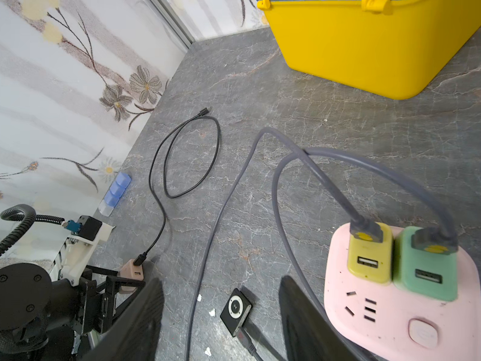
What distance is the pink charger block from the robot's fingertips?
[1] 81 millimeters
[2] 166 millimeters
[2]
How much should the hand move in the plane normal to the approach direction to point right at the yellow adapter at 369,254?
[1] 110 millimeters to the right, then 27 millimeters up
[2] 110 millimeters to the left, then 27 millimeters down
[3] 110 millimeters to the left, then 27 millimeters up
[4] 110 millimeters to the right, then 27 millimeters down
[4]
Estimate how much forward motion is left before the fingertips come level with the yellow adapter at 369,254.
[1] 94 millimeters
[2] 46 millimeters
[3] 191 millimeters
[2]
